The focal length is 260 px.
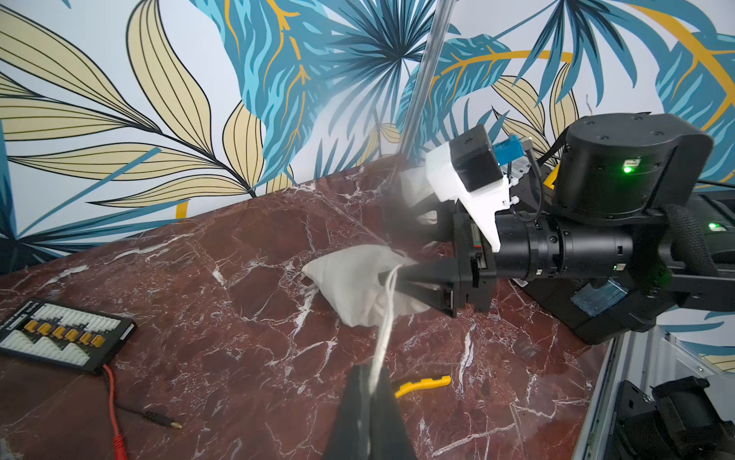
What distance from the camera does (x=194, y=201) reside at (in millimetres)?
526

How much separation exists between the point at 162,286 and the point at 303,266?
0.227 m

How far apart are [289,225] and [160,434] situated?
363 millimetres

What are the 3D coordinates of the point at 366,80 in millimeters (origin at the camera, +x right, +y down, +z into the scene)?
(-2, -356, 657)

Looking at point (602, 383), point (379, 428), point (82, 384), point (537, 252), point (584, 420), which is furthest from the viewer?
point (602, 383)

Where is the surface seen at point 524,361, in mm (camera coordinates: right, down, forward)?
(285, 225, 467)

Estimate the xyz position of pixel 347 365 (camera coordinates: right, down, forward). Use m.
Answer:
(-0.031, 0.198, 0.402)

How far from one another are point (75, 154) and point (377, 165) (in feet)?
2.108

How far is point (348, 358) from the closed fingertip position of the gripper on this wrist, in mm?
346

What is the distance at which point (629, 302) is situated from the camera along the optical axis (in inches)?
17.08

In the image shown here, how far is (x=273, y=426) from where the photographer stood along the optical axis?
33.5 centimetres

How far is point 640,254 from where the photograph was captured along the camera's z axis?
20.8cm

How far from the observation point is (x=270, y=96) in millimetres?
514

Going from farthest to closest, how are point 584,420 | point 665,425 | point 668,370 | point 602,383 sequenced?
point 668,370, point 602,383, point 584,420, point 665,425

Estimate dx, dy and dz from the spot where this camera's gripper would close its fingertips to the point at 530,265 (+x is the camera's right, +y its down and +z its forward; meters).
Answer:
(0.143, -0.021, 0.129)

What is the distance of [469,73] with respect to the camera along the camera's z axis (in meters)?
0.693

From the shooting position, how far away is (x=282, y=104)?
21.30 inches

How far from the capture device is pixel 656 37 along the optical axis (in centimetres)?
45.0

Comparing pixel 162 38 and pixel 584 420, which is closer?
pixel 162 38

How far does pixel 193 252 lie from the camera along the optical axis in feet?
1.569

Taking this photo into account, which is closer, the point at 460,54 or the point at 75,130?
the point at 75,130

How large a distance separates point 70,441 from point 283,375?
0.230m

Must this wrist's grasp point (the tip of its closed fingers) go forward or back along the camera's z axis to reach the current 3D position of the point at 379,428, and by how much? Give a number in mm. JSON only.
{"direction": "back", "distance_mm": 31}

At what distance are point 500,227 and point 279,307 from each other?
14.39 inches

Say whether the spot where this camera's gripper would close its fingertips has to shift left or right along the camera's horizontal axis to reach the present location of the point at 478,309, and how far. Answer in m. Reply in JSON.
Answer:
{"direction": "right", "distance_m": 0.104}

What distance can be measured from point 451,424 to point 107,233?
2.104 feet

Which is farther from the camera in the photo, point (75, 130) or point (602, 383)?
point (602, 383)
